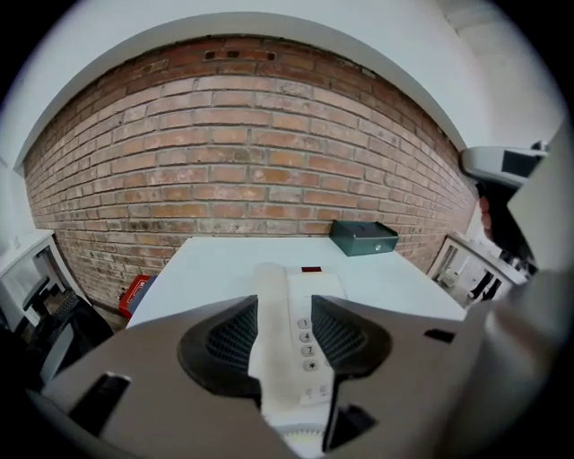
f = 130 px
Pixel (407, 172) is how far from the camera?
=> about 504 millimetres
What is the depth value of pixel (338, 171)?
=> about 447 millimetres
Is pixel (388, 201) more remote from the camera than pixel (242, 176)?
=> yes
What's the range from the camera to pixel (364, 168)?
=> about 459 millimetres
What's the depth of pixel (385, 201) in this frame?
=> about 541 millimetres
what depth is pixel (283, 171) at
=> about 415 millimetres
